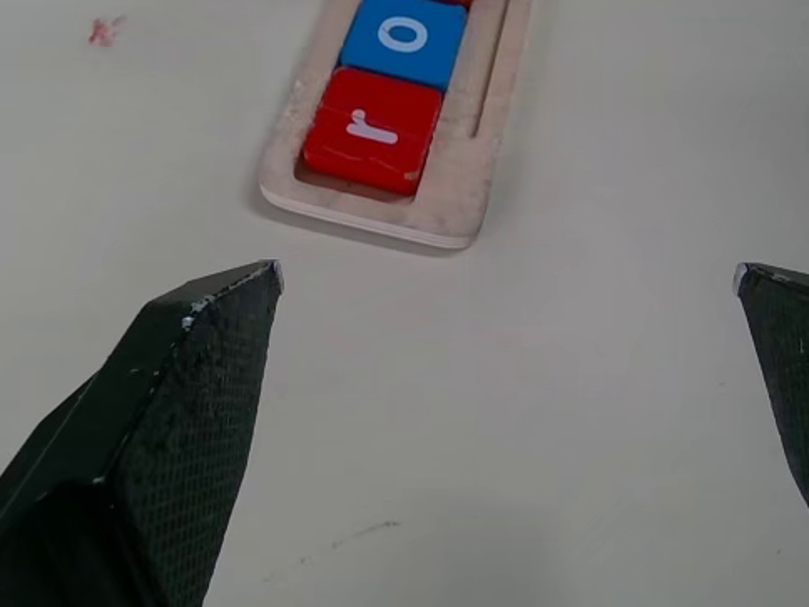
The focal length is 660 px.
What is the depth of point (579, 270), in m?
0.174
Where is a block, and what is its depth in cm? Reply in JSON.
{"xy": [405, 37], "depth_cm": 19.1}
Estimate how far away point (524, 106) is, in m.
0.196
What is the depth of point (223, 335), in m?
0.079
